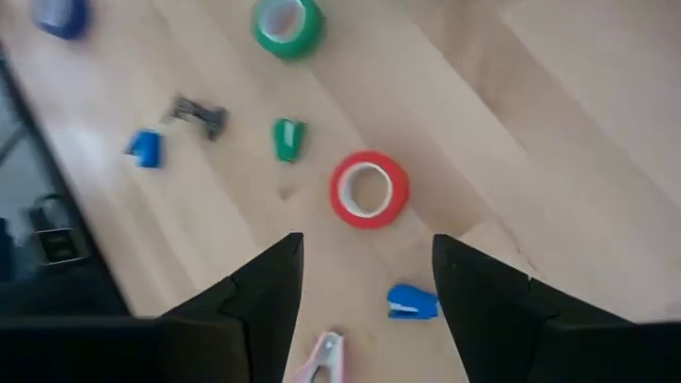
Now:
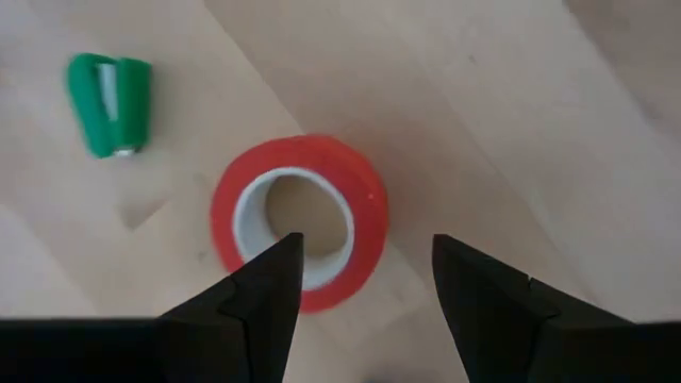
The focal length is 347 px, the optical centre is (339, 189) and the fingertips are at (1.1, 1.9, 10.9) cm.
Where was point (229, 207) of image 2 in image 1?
[338, 182]
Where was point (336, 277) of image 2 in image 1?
[380, 213]
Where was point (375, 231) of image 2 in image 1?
[402, 195]
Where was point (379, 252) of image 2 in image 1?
[403, 205]
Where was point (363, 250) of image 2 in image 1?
[394, 200]
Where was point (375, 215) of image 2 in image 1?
[402, 188]
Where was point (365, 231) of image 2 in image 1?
[396, 192]
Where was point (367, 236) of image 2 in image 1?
[398, 197]
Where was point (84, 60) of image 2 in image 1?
[282, 120]
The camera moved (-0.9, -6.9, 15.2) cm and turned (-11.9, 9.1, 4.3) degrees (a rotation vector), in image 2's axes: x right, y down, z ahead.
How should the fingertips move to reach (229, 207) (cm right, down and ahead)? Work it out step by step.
Match in image 1: (338, 182)
Lens distortion: small
Corrected for the turn = (338, 182) rotated by (11.9, -9.1, -4.3) degrees = (278, 110)
Disparity in y = 110 − 207 = -97 px
Pixels from centre = 110 − 189 = -79 px
Depth = (focal length × move down − pixels from centre × move ahead) ÷ disparity = (347 × (-6.9) − (-79) × 15.2) ÷ (-97) = (-2394.3 − (-1200.8)) ÷ (-97) = -1193.5 ÷ (-97) = 12.3 cm
Right of the camera = (x − centre x) × depth ÷ focal length = (229 − 339) × 12.3 ÷ 347 = -3.9 cm
Down from the camera = (y − centre y) × depth ÷ focal length = (207 − 189) × 12.3 ÷ 347 = 0.6 cm
Offset = (right, down, depth) − fingertips = (-3.9, 0.6, 12.3) − (1.1, 1.9, 10.9) = (-5.0, -1.3, 1.4) cm
Would closing now pinch that exact spot? no
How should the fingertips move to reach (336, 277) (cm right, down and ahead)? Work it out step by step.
Match in image 1: (380, 213)
Lens distortion: small
Corrected for the turn = (380, 213) rotated by (11.9, -9.1, -4.3) degrees = (324, 139)
Disparity in y = 139 − 277 = -138 px
Pixels from centre = 139 − 189 = -50 px
Depth = (focal length × move down − pixels from centre × move ahead) ÷ disparity = (347 × (-6.9) − (-50) × 15.2) ÷ (-138) = (-2394.3 − (-760)) ÷ (-138) = -1634.3 ÷ (-138) = 11.8 cm
Right of the camera = (x − centre x) × depth ÷ focal length = (336 − 339) × 11.8 ÷ 347 = -0.1 cm
Down from the camera = (y − centre y) × depth ÷ focal length = (277 − 189) × 11.8 ÷ 347 = 3.0 cm
Offset = (right, down, depth) − fingertips = (-0.1, 3.0, 11.8) − (1.1, 1.9, 10.9) = (-1.2, 1.1, 0.9) cm
Would closing now pinch that exact spot? maybe
